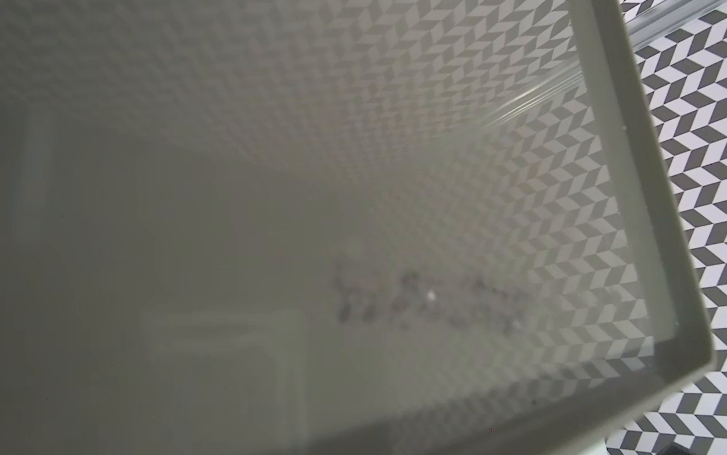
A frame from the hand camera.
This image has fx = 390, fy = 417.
Based on this photo, what's the distance between the spot at pixel (673, 30) and the spot at pixel (723, 414)? Use m. Digits only. -> 0.497
Distance of the spot at pixel (674, 53) from the lens? Use m. Digits only. -> 0.579
How far does the spot at pixel (673, 30) lie from the point of view of this shot? Use m. Digits only. -> 0.575
What's the depth of the spot at pixel (723, 414) in this frame? Use m. Digits only. -> 0.514
the depth at the spot at pixel (646, 2)? Use m. Digits only. -> 0.538
